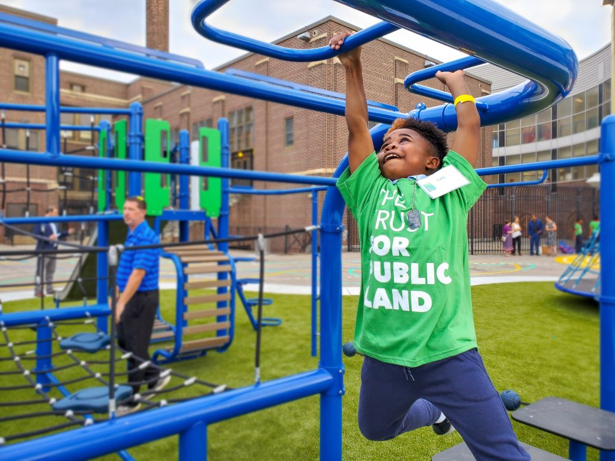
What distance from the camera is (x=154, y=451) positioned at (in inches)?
93.6

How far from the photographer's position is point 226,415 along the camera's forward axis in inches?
44.8

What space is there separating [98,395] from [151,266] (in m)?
1.17

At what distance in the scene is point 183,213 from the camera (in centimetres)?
478

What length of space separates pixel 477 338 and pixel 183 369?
118 inches

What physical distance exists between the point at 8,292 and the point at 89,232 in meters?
14.0

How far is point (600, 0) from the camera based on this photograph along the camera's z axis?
1.11m

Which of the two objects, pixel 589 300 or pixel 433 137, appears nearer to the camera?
pixel 433 137

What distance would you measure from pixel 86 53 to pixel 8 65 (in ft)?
80.2

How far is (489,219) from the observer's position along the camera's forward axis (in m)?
1.43

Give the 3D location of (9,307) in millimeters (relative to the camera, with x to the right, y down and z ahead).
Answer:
(-4276, 1107, 6297)

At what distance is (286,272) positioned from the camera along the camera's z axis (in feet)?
35.1

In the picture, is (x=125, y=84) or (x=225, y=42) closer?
(x=225, y=42)

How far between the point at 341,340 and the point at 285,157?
82 centimetres

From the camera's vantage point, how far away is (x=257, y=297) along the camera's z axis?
714 cm

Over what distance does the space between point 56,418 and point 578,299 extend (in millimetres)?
6217

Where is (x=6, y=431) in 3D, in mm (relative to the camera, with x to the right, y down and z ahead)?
(-1797, 1201, 2625)

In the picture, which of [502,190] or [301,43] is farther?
[502,190]

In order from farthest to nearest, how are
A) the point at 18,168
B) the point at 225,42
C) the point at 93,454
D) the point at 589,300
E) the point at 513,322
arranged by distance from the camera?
the point at 18,168, the point at 589,300, the point at 513,322, the point at 225,42, the point at 93,454

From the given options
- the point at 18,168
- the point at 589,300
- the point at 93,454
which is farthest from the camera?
the point at 18,168

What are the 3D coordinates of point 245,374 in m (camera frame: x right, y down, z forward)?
(-0.50, 1.16, 3.52)

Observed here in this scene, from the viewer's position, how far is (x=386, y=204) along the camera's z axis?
1172 mm

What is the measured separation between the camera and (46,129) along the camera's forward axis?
3.03 ft
